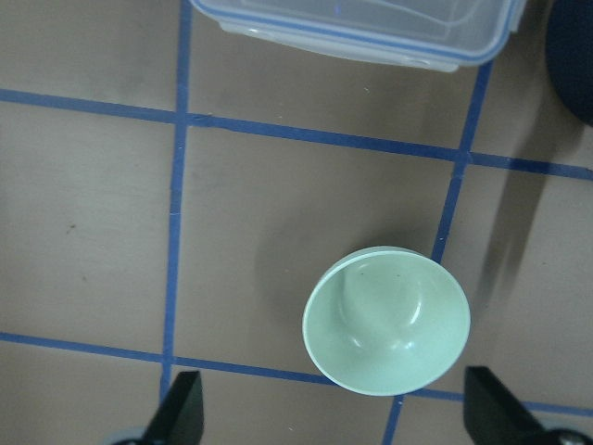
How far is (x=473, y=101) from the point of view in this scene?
346mm

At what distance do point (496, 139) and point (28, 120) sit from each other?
0.392 meters

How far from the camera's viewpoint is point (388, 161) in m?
0.363

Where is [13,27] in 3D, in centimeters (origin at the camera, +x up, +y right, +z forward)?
(15.6, -22.8, 34.1)

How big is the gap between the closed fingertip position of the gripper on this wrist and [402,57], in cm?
20.4

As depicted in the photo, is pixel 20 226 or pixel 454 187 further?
pixel 20 226

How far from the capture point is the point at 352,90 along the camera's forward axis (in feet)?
1.138

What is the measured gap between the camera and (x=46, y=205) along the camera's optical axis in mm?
387

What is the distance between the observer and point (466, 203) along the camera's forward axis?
0.372m

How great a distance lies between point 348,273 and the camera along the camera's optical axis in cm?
39.3

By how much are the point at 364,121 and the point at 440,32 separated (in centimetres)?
8.6

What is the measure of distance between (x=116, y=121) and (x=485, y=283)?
35.4cm

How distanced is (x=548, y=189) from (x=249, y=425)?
0.370 metres

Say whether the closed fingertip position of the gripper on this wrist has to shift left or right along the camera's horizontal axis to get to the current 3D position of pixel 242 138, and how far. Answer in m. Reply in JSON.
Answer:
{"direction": "left", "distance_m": 0.059}

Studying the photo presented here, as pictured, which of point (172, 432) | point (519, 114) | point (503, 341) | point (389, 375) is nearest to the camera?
point (172, 432)

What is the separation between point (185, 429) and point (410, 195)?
29.1 cm

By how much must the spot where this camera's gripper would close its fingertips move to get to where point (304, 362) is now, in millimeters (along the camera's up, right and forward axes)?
(-81, -6, 269)

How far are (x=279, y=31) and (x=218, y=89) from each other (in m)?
0.100

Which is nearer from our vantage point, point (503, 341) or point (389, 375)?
point (389, 375)

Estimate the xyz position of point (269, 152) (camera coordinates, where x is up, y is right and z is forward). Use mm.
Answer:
(59, -25, 365)

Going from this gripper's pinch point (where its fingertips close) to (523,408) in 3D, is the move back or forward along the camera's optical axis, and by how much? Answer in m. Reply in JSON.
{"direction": "back", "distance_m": 0.044}

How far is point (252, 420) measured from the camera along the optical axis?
45.4cm

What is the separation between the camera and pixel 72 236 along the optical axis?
15.58 inches

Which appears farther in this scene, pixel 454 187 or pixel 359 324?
pixel 359 324

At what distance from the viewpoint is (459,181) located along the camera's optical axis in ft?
1.202

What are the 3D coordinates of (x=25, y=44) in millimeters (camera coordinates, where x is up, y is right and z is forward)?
(143, -220, 345)

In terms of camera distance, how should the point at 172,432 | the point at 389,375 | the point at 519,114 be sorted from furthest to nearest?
the point at 389,375 → the point at 519,114 → the point at 172,432
